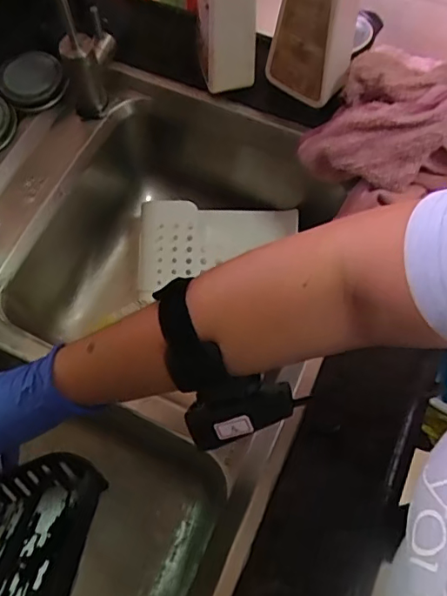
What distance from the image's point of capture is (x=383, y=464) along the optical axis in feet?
1.544

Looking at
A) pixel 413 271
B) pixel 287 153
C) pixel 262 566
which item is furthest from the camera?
pixel 287 153

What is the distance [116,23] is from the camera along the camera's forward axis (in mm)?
688

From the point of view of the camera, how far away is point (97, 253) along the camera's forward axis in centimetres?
77.2

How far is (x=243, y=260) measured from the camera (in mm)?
310

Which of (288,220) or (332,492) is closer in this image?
(332,492)

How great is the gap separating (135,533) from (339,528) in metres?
0.276

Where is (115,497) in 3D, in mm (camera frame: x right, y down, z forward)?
(-127, 231, 636)

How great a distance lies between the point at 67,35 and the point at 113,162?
207 millimetres

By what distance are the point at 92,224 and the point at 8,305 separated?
9.55 inches

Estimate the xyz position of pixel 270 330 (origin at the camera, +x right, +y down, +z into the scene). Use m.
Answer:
(0.026, 0.018, 0.302)

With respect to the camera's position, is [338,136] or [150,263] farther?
[150,263]

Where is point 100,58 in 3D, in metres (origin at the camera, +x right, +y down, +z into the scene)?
(-0.142, -0.276, 0.592)

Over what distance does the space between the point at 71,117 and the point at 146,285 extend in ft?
0.759

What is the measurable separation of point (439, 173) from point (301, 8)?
0.215m

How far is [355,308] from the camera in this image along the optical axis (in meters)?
0.285

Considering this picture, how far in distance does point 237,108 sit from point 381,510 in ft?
1.457

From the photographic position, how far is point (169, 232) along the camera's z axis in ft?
2.187

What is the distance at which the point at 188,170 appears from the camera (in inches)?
28.30

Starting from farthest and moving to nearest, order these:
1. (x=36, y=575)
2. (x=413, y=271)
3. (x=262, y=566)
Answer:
(x=262, y=566)
(x=36, y=575)
(x=413, y=271)

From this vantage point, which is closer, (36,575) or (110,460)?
(36,575)

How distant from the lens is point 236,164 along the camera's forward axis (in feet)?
2.236

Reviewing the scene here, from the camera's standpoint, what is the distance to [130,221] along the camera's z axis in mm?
763
